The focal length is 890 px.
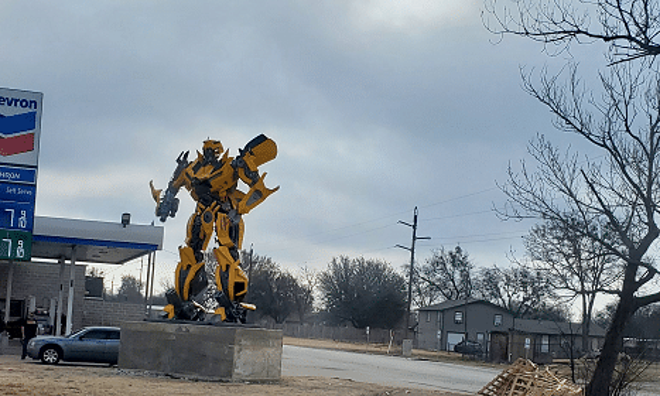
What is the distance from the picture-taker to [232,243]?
2136cm

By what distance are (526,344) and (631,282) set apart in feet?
122

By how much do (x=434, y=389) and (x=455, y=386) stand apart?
3.28 metres

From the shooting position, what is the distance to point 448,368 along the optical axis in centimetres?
4221

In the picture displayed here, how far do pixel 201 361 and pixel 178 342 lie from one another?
69cm

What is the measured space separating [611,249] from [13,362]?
15.0 meters

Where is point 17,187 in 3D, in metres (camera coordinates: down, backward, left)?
(-0.29, -24.01, 8.57)

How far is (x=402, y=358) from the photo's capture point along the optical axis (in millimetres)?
52385

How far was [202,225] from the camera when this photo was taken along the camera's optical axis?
71.0 feet

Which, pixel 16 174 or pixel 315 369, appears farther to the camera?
pixel 315 369

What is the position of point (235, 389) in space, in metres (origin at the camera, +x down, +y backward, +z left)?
(3.84, -17.68, 1.90)

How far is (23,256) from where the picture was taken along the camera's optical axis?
2421cm

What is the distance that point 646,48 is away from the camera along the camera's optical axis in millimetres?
15218

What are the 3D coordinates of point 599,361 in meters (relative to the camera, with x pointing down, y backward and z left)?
(3.39, -18.71, -5.59)

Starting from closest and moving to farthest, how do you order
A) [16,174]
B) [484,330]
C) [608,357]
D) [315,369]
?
[608,357] → [16,174] → [315,369] → [484,330]

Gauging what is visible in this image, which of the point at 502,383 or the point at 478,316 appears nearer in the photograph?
the point at 502,383

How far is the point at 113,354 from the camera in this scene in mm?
24119

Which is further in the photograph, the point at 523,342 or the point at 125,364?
the point at 523,342

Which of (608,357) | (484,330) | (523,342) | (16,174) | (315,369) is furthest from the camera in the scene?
(484,330)

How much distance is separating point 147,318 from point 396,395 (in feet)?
22.2

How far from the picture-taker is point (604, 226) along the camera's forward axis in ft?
67.1

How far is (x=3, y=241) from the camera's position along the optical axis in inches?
948

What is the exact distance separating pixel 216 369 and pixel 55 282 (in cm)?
2162
